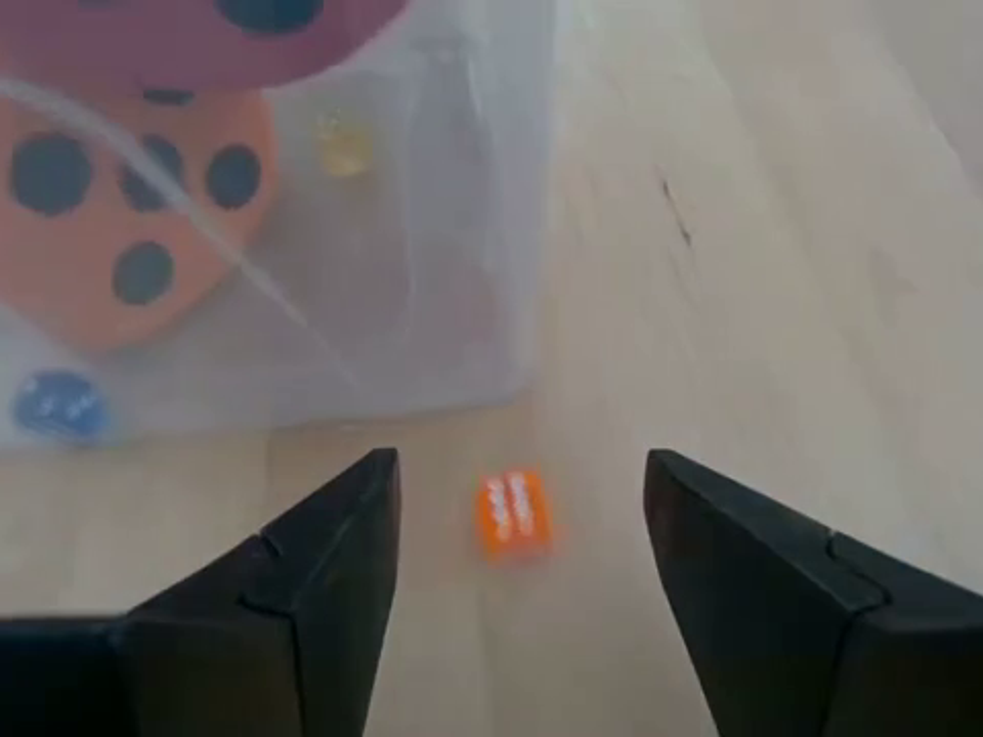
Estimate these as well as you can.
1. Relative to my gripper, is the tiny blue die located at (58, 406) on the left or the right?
left
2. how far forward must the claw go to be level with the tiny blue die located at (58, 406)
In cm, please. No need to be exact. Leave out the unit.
7
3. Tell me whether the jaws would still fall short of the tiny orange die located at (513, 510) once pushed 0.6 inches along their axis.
yes
